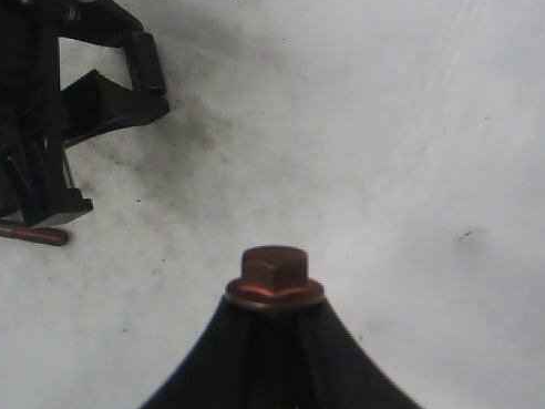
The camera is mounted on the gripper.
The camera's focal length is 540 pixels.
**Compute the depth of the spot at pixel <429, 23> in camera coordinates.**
284 mm.

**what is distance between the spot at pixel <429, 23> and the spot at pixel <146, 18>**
160 mm.

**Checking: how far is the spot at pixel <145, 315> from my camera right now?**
308 mm.

